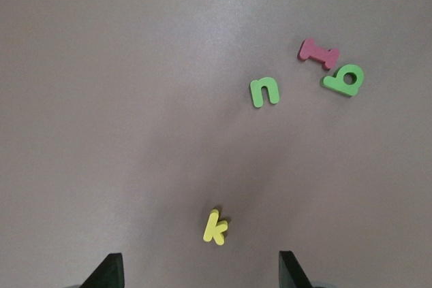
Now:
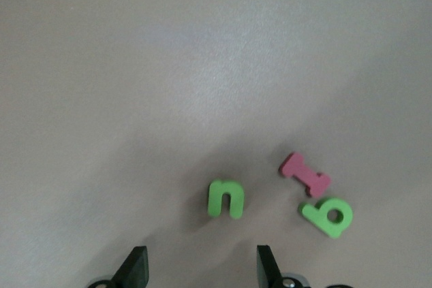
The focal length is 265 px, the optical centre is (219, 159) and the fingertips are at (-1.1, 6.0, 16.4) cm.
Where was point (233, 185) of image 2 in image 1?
[267, 79]
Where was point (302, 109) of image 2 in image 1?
[303, 4]
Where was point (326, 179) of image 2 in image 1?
[335, 52]
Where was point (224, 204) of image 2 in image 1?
[264, 95]
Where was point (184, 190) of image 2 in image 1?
[232, 94]
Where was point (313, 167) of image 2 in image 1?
[323, 45]
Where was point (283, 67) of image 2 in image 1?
out of view
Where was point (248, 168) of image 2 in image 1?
[274, 63]
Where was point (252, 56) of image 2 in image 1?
out of view
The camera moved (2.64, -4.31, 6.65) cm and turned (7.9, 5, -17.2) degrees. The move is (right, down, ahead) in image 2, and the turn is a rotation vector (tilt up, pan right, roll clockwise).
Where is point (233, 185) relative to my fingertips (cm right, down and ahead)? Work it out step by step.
Match in image 1: (267, 79)
Lens distortion: small
Without the rotation = (267, 79) rotated by (-7.9, -5, 17.2) degrees = (258, 131)
Disparity in y = 131 - 185 = -54 px
Pixels from centre = 131 - 159 = -28 px
Depth = (focal length * move down - pixels from centre * move ahead) / disparity = (265 * (-4.31) - (-28) * 6.65) / (-54) = (-1142.15 - (-186.2)) / (-54) = -955.95 / (-54) = 17.7 cm
Right of the camera = (x - centre x) * depth / focal length = (233 - 219) * 17.7 / 265 = 0.9 cm
Down from the camera = (y - centre y) * depth / focal length = (185 - 159) * 17.7 / 265 = 1.7 cm
Offset = (right, down, depth) - fingertips = (0.9, 1.7, 17.7) - (-1.1, 6.0, 16.4) = (2.0, -4.3, 1.3) cm
Between the fingers? no
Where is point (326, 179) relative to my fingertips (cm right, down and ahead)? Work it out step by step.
Match in image 1: (335, 52)
Lens distortion: small
Without the rotation = (335, 52) rotated by (-7.9, -5, 17.2) degrees = (324, 127)
Disparity in y = 127 - 179 = -52 px
Pixels from centre = 127 - 159 = -32 px
Depth = (focal length * move down - pixels from centre * move ahead) / disparity = (265 * (-4.31) - (-32) * 6.65) / (-52) = (-1142.15 - (-212.8)) / (-52) = -929.35 / (-52) = 17.9 cm
Right of the camera = (x - centre x) * depth / focal length = (326 - 219) * 17.9 / 265 = 7.2 cm
Down from the camera = (y - centre y) * depth / focal length = (179 - 159) * 17.9 / 265 = 1.4 cm
Offset = (right, down, depth) - fingertips = (7.2, 1.4, 17.9) - (-1.1, 6.0, 16.4) = (8.3, -4.6, 1.5) cm
Between the fingers? no
